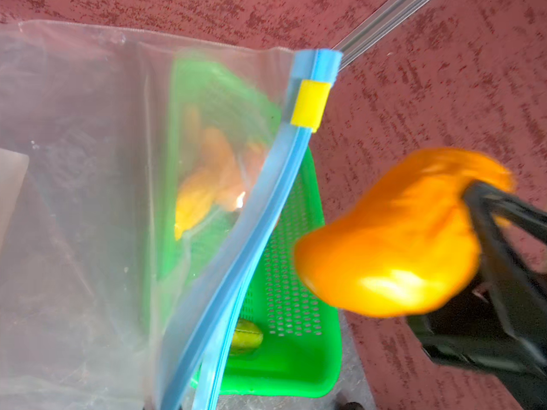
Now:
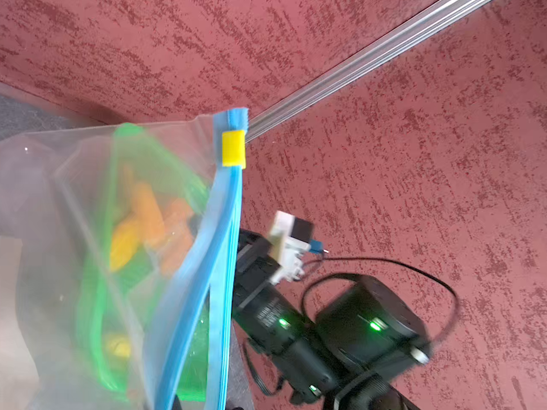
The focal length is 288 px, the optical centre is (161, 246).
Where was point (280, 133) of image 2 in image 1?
[399, 38]
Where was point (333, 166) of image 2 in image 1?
[497, 63]
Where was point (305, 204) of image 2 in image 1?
[446, 130]
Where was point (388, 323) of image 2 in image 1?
moved
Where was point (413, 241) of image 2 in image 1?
out of view
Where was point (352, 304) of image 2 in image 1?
moved
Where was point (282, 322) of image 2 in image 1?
moved
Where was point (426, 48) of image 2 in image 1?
out of view
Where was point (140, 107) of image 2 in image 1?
[203, 38]
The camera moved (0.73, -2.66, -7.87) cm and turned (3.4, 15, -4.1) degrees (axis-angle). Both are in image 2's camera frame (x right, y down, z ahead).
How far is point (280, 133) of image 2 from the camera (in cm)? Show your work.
In image 1: (399, 38)
Lens distortion: small, but non-square pixels can throw off triangulation
Estimated depth ≈ 70.1 cm
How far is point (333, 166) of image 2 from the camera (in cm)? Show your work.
In image 1: (497, 63)
Lens distortion: small, but non-square pixels can throw off triangulation
Estimated depth ≈ 63.2 cm
